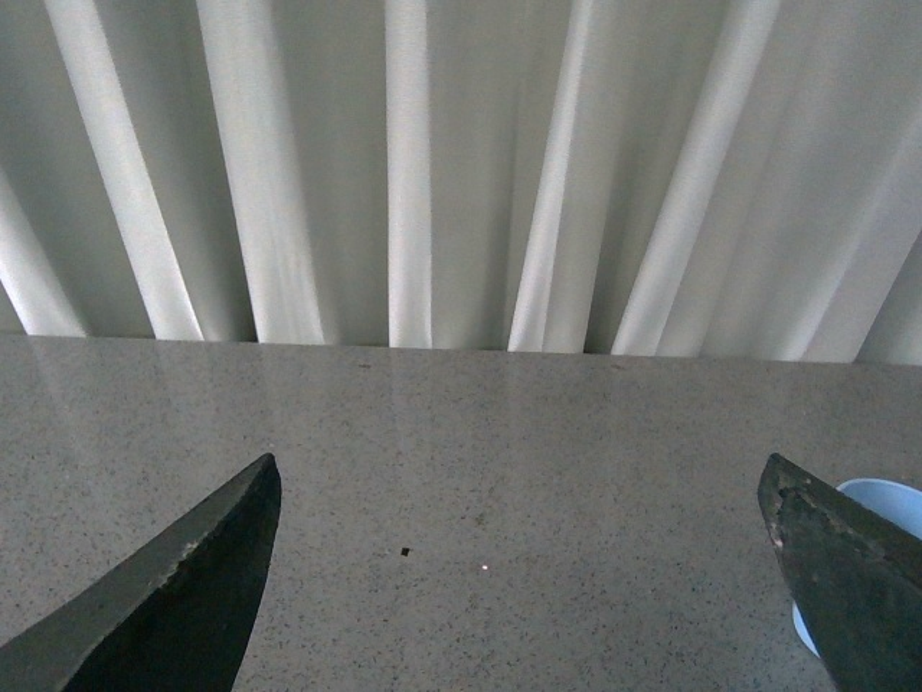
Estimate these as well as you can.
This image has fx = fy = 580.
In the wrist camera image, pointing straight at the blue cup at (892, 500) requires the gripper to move down.
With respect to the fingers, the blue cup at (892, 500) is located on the right.
